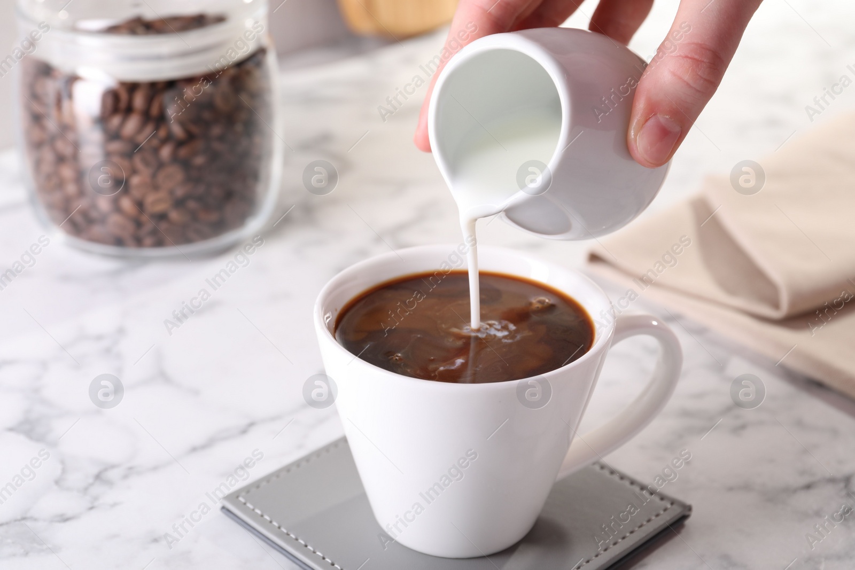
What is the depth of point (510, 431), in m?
0.506
